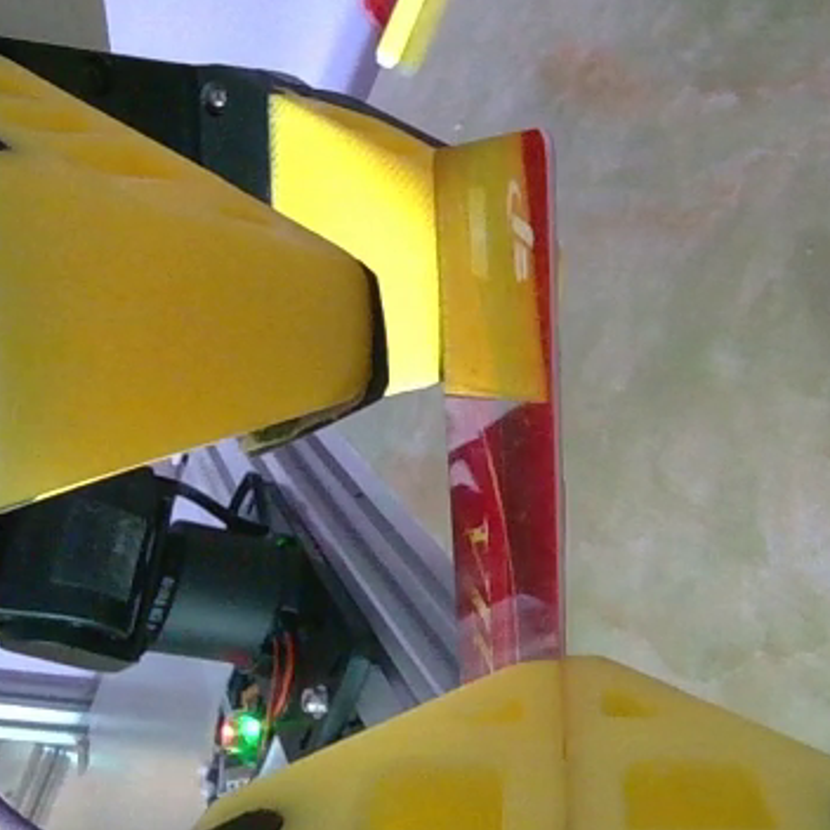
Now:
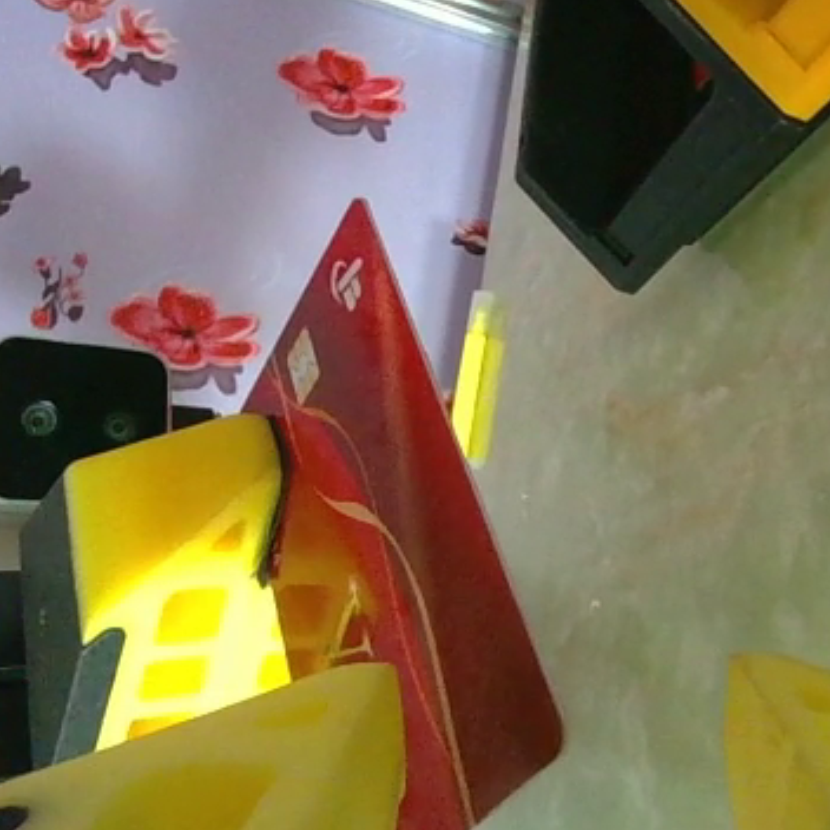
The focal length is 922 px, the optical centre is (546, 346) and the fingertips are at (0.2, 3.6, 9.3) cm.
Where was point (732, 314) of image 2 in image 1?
[769, 16]
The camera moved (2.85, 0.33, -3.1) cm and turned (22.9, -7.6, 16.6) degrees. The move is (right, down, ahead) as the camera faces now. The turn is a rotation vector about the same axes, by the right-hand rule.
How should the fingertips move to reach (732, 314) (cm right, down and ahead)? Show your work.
Same point in image 1: (769, 16)
Lens distortion: small
With the camera's turn undone = (769, 16) rotated by (-22.9, 7.6, -16.6) degrees = (833, 324)
Disparity in x = 833 - 732 = 101 px
Pixels from centre = 833 - 546 = 287 px
Depth = (focal length · move right - pixels from centre · move ahead) / disparity = (922 · 2.85 - 287 · (-3.1)) / 101 = (2627.7 - (-889.7)) / 101 = 3517.4 / 101 = 34.8 cm
Right of the camera = (x - centre x) · depth / focal length = (732 - 546) · 34.8 / 922 = 7.0 cm
Down from the camera = (y - centre y) · depth / focal length = (314 - 346) · 34.8 / 922 = -1.2 cm
Offset = (right, down, depth) - fingertips = (7.0, -1.2, 34.8) - (0.2, 3.6, 9.3) = (6.8, -4.8, 25.5) cm
Between the fingers? no
